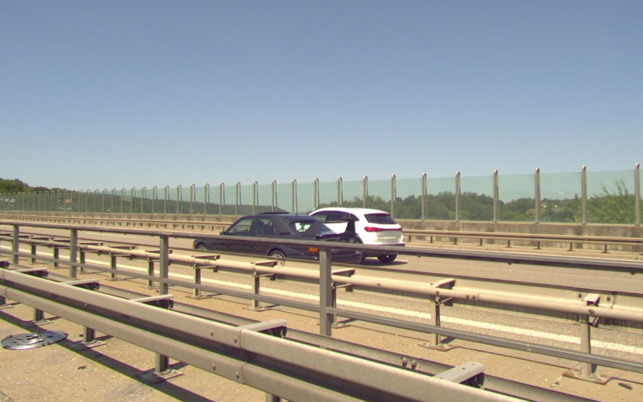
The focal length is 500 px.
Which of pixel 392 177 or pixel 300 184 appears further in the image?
pixel 300 184

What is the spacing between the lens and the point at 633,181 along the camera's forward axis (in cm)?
2042

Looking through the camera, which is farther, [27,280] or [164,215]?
[164,215]

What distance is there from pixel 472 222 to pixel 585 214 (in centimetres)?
1648

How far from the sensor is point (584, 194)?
21492 millimetres

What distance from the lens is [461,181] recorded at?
84.6 ft

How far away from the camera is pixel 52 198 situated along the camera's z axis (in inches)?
2436

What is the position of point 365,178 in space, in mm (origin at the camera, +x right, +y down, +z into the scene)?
(2638, -1326, 29766)

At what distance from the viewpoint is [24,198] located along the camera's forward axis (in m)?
68.8

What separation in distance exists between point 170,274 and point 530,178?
58.9 ft

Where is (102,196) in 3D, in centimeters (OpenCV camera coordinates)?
(-2263, -47, 5248)

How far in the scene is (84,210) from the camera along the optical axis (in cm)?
5500

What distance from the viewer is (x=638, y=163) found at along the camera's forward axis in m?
20.1

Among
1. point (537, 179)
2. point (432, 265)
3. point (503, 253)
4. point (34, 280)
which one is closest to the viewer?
point (503, 253)

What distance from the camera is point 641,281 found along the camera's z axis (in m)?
10.9

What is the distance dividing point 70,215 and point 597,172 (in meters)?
54.5

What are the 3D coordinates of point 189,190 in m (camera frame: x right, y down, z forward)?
(-10.80, -0.81, 41.63)

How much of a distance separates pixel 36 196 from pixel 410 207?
217 ft

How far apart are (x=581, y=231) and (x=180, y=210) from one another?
3180cm

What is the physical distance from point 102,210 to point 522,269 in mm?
52042

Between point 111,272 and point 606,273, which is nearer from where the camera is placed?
point 111,272

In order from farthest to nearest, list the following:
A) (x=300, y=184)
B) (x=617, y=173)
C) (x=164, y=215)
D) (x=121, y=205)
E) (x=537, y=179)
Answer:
(x=121, y=205) → (x=164, y=215) → (x=300, y=184) → (x=537, y=179) → (x=617, y=173)

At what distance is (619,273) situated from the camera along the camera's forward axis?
1259cm
